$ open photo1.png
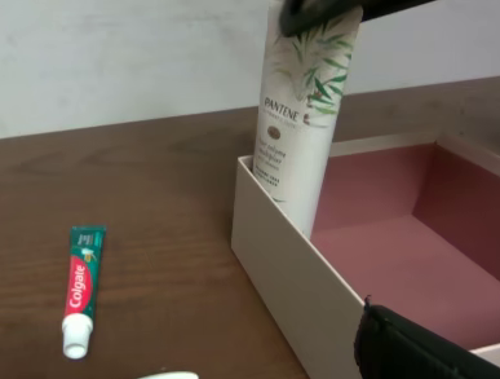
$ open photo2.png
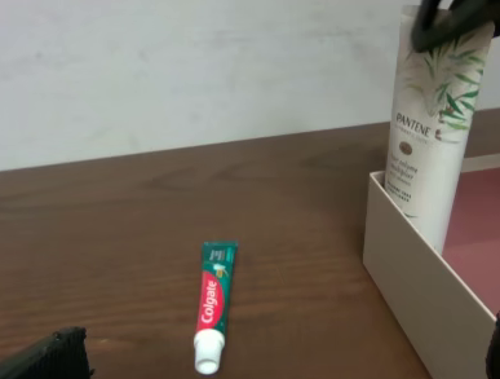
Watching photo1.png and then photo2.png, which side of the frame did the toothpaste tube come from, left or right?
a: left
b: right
a: left

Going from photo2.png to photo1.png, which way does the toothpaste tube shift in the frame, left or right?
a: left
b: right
a: left

